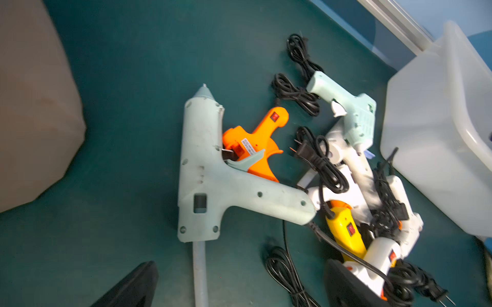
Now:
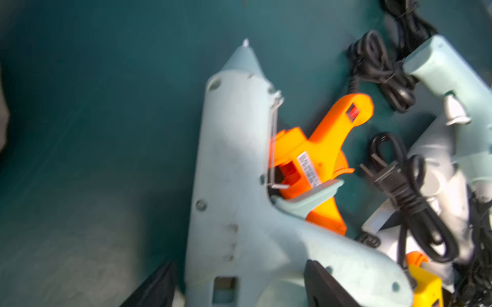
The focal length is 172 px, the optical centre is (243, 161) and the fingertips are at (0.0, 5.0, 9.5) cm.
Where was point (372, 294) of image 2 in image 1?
[288, 206]
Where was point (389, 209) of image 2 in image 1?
[313, 172]
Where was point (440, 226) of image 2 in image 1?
[336, 172]
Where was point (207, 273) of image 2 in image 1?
[189, 191]
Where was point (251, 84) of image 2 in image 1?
[206, 102]
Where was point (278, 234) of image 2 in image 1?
[227, 174]
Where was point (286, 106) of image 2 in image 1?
[236, 118]
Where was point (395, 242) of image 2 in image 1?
[316, 190]
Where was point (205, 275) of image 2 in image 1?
[188, 192]
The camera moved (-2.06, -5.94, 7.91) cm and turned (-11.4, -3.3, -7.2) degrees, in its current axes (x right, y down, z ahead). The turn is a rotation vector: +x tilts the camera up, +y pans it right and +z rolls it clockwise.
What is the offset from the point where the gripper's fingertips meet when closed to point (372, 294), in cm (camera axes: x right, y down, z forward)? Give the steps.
Same point in image 1: (288, 206)
Lens distortion: small
With the camera's turn undone = (288, 206) rotated by (11.4, 3.3, 7.2) degrees = (293, 177)
Shift in y = 177 - 294 = -117 px
Pixels from centre = 177 - 161 = 16 px
Depth = (focal length * move down - pixels from centre * move ahead) / shift = (172 * (-5.94) - 16 * 7.91) / (-117) = (-1021.68 - 126.56) / (-117) = -1148.24 / (-117) = 9.8 cm
Right of the camera ≈ 7.5 cm
Down from the camera ≈ 7.1 cm
From the fingertips = (right, down, depth) - fingertips = (7.5, 7.1, 9.8) - (0.0, 5.0, 9.5) = (7.5, 2.1, 0.3) cm
Between the fingers? no
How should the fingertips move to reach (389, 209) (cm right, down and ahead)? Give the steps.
Same point in image 1: (313, 172)
Lens distortion: small
With the camera's turn undone = (313, 172) rotated by (11.4, 3.3, 7.2) degrees = (325, 147)
Shift in x = 325 - 389 = -64 px
Pixels from centre = 325 - 243 = 82 px
Depth = (focal length * move right - pixels from centre * move ahead) / shift = (172 * (-2.06) - 82 * 7.91) / (-64) = (-354.32 - 648.62) / (-64) = -1002.94 / (-64) = 15.7 cm
Right of the camera ≈ 13.4 cm
Down from the camera ≈ 4.1 cm
From the fingertips = (right, down, depth) - fingertips = (13.4, 4.1, 15.7) - (0.0, 5.0, 9.5) = (13.4, -0.9, 6.2) cm
Between the fingers? no
